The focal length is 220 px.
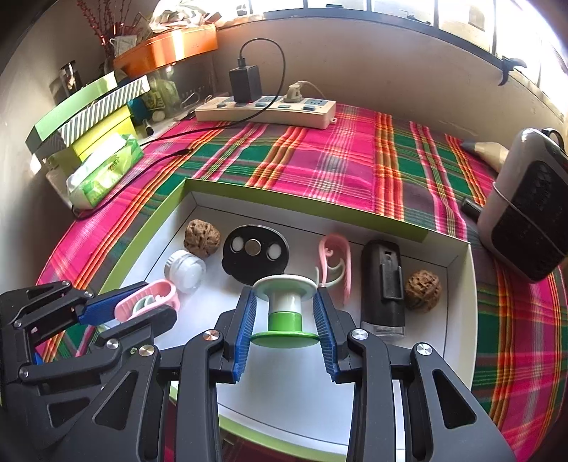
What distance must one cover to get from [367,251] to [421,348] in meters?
0.09

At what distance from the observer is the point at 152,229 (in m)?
0.16

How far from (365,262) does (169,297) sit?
0.13 m

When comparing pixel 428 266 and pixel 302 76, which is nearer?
pixel 428 266

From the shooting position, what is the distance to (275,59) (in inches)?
15.17

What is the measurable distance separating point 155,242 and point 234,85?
0.30 m

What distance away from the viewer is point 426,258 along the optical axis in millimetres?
145

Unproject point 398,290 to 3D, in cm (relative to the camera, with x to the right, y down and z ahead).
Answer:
(7.1, 3.2, 11.8)

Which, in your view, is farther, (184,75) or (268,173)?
(184,75)

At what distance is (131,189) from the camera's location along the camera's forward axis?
245 millimetres

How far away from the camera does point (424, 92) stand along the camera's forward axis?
12.06 inches

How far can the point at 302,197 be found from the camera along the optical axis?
0.15 m

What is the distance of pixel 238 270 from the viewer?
0.483ft

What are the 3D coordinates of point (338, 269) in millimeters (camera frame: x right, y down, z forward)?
(37, 20, 138)

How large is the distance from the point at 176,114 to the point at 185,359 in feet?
1.75

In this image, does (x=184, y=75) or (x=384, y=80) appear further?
(x=184, y=75)

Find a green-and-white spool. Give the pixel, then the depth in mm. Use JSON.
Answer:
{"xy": [286, 309], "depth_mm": 102}

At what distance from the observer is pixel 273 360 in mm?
120
